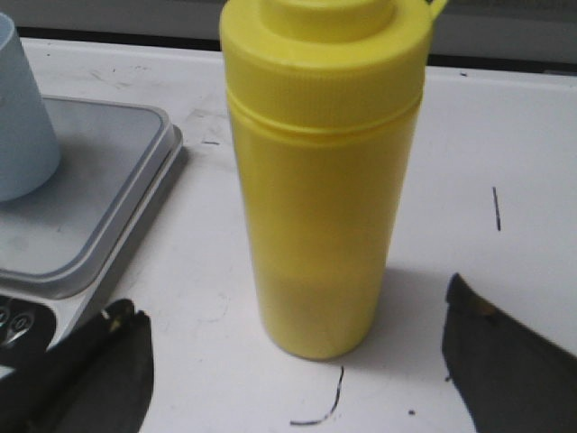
Query: What's the lateral misalignment of the cup at 29,144 relative to the jaws?
Result: Left by 14.4 cm
Query: Which way should I jog the tool to line it up with the scale at 65,232, left or right?
Result: Left
Query: how far ahead along the gripper direction is the cup at 29,144
Result: Approximately 14.1 cm
